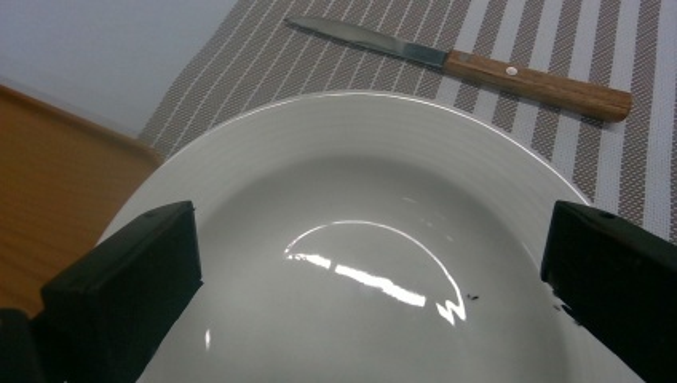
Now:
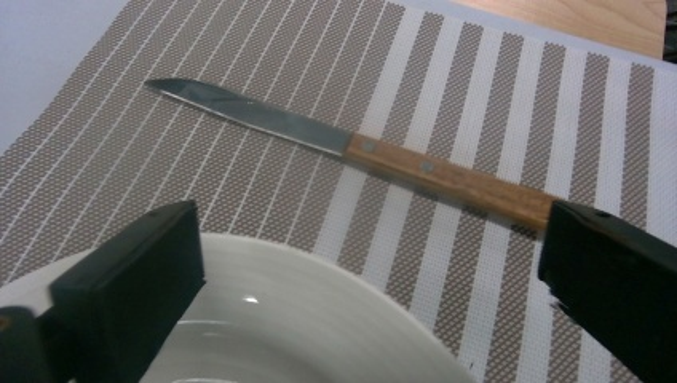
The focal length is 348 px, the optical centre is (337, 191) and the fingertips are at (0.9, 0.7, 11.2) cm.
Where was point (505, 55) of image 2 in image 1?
out of view
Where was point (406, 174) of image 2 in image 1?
[495, 77]
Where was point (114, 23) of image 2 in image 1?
out of view
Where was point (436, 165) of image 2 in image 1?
[519, 70]
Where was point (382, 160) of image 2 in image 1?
[476, 66]
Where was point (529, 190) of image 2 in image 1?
[596, 87]
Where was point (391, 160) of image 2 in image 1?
[483, 67]
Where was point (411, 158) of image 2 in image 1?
[498, 65]
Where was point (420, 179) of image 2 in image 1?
[506, 81]
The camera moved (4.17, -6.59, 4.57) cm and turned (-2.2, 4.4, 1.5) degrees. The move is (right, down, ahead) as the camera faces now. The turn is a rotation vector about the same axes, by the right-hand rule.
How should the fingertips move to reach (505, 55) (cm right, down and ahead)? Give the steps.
In image 1: out of view, so can't triangulate
Depth by eye: about 18.7 cm
Right of the camera = (x - centre x) * depth / focal length = (505 - 337) * 18.7 / 348 = 9.0 cm
Down from the camera = (y - centre y) * depth / focal length = (55 - 191) * 18.7 / 348 = -7.3 cm
Offset = (right, down, depth) - fingertips = (9.0, -7.3, 18.7) - (0.9, 0.7, 11.2) = (8.1, -8.0, 7.5) cm
Would closing now pinch that exact spot? no
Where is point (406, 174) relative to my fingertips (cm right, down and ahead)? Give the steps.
In image 1: (495, 77)
Lens distortion: small
Corrected for the turn = (495, 77) rotated by (2.2, -4.4, -1.5) degrees = (463, 62)
Shift in y = 62 - 174 = -112 px
Pixels from centre = 62 - 191 = -129 px
Depth = (focal length * move down - pixels from centre * move ahead) / shift = (348 * (-6.59) - (-129) * 4.57) / (-112) = (-2293.32 - (-589.53)) / (-112) = -1703.79 / (-112) = 15.2 cm
Right of the camera = (x - centre x) * depth / focal length = (406 - 337) * 15.2 / 348 = 3.0 cm
Down from the camera = (y - centre y) * depth / focal length = (174 - 191) * 15.2 / 348 = -0.7 cm
Offset = (right, down, depth) - fingertips = (3.0, -0.7, 15.2) - (0.9, 0.7, 11.2) = (2.1, -1.4, 4.0) cm
Would closing now pinch that exact spot? no
